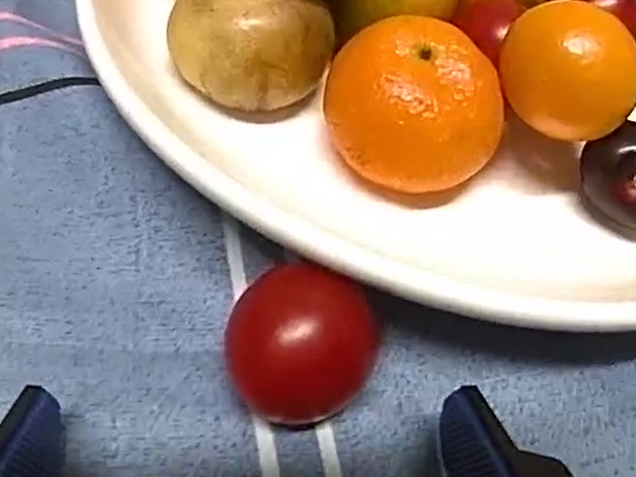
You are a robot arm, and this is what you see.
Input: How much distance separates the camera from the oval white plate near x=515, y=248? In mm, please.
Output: roughly 149 mm
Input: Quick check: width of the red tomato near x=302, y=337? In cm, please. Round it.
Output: roughly 3 cm
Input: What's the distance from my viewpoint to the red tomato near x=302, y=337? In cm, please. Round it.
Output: roughly 11 cm
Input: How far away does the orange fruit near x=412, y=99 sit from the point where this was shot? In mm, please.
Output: roughly 137 mm
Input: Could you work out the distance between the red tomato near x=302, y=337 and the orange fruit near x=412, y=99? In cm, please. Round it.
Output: roughly 6 cm
